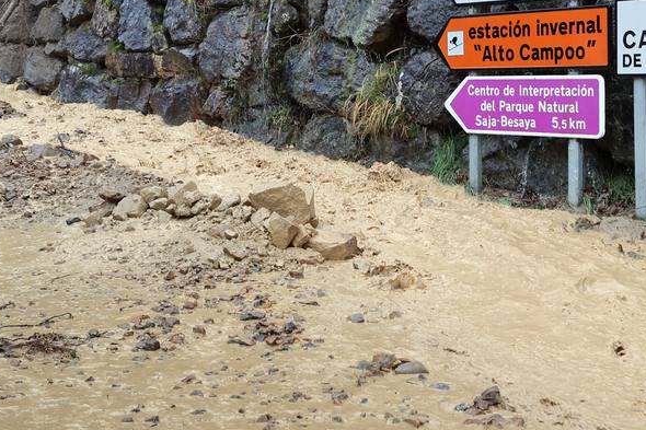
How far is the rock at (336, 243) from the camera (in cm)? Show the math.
Edges: (307, 244), (359, 248)
Actual size ≈ 32.0 cm
Size in the image = sqrt((359 - 307)^2 + (248 - 244)^2) = 52 px
Focal length ≈ 930 px
Depth = focal length * actual size / size in the image = 930 * 32.0 / 52 = 572.3 cm
